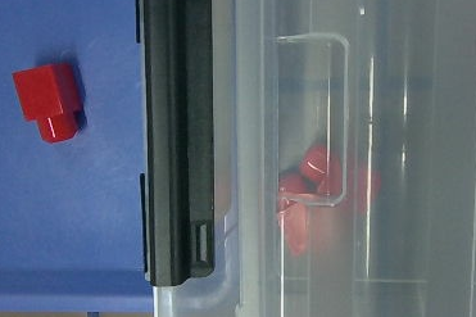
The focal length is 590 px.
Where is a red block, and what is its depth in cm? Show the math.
Pixel: (45, 102)
Opposite edges: (42, 66), (61, 142)
Size in pixels = √((61 - 42)² + (142 - 66)²) = 78 px
Real size ≈ 5.8 cm
Depth = focal length × real size / size in pixels = 590 × 5.8 / 78 = 43.9 cm
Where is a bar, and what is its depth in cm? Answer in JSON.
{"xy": [176, 99], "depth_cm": 29.2}
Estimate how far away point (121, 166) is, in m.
0.468
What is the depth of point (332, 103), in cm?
45.3
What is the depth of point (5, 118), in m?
0.465
